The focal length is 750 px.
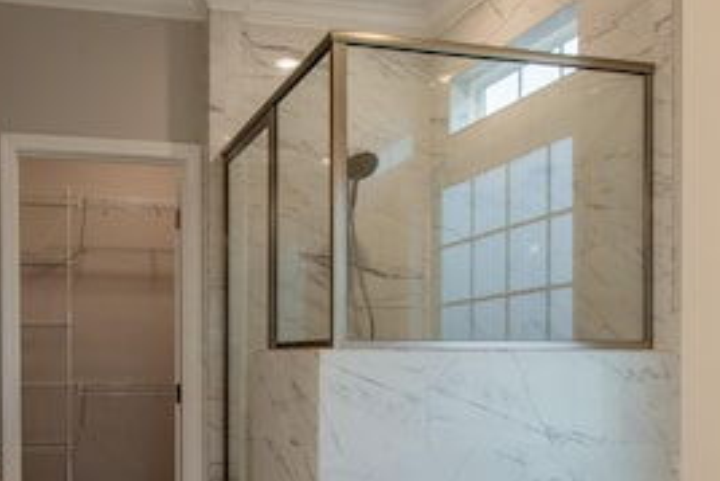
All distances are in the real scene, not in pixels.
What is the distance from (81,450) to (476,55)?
305 centimetres

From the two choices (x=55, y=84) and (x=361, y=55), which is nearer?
(x=361, y=55)

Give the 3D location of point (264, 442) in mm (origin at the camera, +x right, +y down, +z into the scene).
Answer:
(-318, 668, 2393)

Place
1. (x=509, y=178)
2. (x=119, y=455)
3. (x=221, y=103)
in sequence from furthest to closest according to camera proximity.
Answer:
(x=119, y=455) → (x=221, y=103) → (x=509, y=178)

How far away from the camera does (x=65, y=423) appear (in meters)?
4.00

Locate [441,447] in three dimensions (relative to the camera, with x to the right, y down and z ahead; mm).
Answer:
(212, 558, 2003)

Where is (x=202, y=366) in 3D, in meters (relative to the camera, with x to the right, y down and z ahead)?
(-0.67, 0.53, 3.06)

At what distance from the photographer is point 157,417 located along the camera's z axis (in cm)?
424

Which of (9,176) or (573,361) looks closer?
(573,361)

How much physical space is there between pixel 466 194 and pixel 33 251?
2.62 metres

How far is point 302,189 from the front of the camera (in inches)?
98.1

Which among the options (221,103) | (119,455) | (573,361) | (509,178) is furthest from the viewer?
(119,455)

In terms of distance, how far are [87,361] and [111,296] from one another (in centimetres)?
41

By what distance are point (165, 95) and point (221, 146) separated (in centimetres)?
33

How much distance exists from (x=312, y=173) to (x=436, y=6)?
141 cm

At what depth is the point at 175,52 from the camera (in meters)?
3.26

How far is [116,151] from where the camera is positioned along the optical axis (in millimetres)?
3083

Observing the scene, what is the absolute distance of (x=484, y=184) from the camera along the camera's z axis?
8.60ft

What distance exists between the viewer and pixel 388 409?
1963mm

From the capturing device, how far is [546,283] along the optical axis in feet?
8.14

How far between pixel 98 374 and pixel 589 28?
3.00m

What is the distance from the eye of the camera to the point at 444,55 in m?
2.38

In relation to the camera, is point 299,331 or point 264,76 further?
point 264,76
